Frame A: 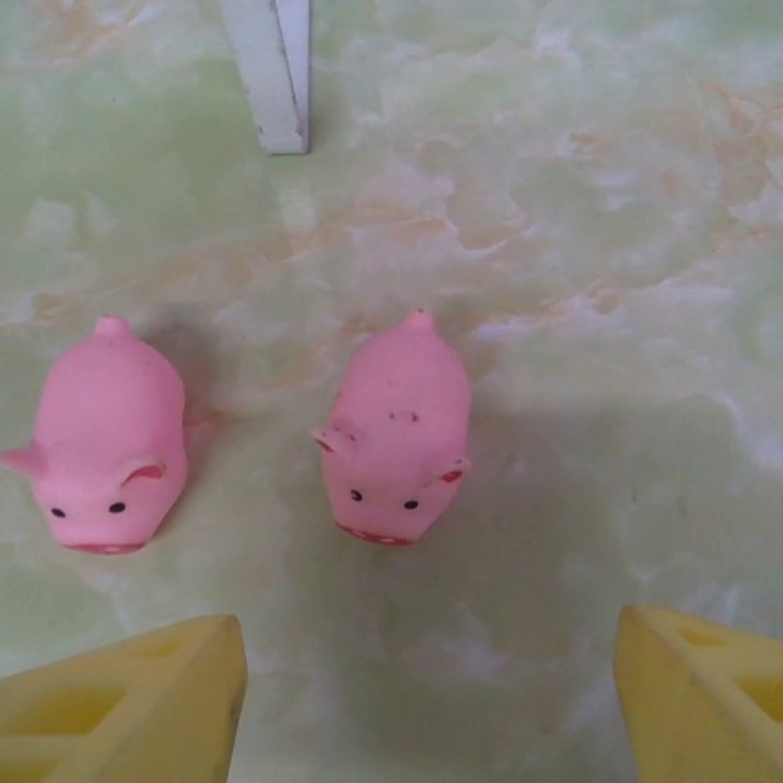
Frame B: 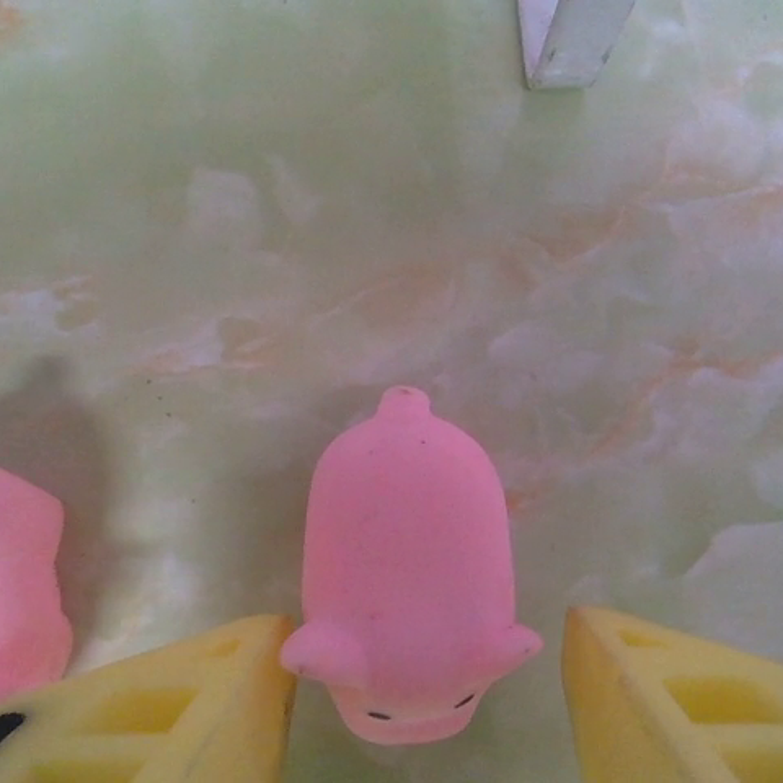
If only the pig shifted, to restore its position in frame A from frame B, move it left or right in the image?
Left.
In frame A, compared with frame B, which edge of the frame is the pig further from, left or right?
Right.
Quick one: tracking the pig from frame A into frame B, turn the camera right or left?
Right.
